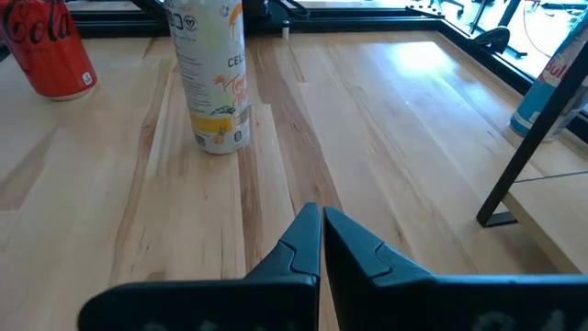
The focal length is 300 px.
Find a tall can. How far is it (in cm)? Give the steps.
Pixel: (210, 74)
Opposite edges: (182, 78), (245, 74)
Size in pixels = sqrt((245 - 182)^2 + (78 - 74)^2) = 63 px
Physical size: about 5.4 cm
Depth = focal length * physical size / size in pixels = 300 * 5.4 / 63 = 25.7 cm
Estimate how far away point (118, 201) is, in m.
0.26
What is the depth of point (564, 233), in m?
0.20
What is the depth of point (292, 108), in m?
0.37
